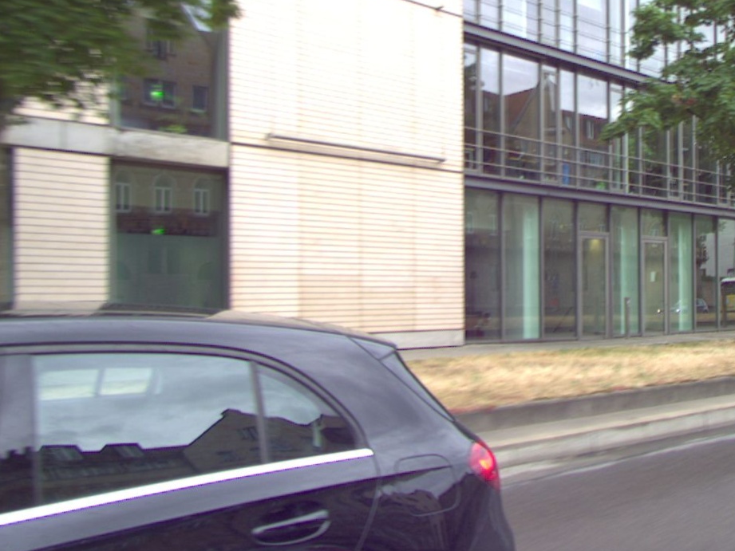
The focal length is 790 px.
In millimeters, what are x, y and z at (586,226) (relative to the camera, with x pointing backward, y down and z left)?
(-26268, -1587, -7416)

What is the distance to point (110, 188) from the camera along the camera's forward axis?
15951 millimetres

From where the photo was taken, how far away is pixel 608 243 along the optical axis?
22594mm

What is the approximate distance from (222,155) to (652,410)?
10111 millimetres

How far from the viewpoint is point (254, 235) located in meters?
15.8

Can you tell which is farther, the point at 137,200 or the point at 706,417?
the point at 137,200

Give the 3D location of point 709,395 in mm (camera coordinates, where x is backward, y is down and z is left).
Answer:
(-8848, 1333, -3962)

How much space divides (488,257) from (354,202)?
7.86m

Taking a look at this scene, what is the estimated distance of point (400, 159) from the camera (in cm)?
1781

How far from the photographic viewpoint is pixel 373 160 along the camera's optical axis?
1742 centimetres

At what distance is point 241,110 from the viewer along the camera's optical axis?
1569 centimetres

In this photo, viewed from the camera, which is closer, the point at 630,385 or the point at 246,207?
the point at 630,385

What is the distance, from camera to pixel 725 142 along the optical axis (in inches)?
741

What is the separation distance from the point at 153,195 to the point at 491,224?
30.7ft

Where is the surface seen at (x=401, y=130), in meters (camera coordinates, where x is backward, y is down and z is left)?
(-17.88, -3.14, -0.78)

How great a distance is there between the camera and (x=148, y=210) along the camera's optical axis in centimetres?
1774

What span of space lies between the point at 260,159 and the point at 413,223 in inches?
156

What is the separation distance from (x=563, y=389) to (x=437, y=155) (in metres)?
11.1

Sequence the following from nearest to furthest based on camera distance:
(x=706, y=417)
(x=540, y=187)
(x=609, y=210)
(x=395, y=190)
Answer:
(x=706, y=417) < (x=395, y=190) < (x=540, y=187) < (x=609, y=210)

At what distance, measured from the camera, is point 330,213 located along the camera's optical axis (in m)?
16.8

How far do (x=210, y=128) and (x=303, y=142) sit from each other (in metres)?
1.86

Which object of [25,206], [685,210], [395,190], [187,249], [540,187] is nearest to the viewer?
[25,206]

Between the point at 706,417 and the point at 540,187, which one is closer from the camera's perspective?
the point at 706,417
